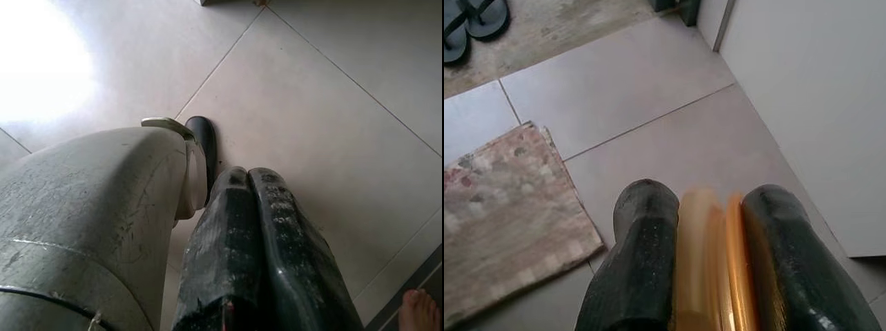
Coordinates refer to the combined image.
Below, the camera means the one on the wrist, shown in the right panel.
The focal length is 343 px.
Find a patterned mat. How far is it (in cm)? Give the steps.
Location: (492, 214)
Endpoints: (445, 167), (510, 296)
Size in the image = sqrt((510 - 445)^2 + (296 - 167)^2) = 144 px
True size ≈ 30.6 cm
Depth = focal length * true size / size in the image = 343 * 30.6 / 144 = 72.9 cm
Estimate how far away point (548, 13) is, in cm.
88.5
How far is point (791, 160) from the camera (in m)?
0.795
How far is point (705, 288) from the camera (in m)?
0.078
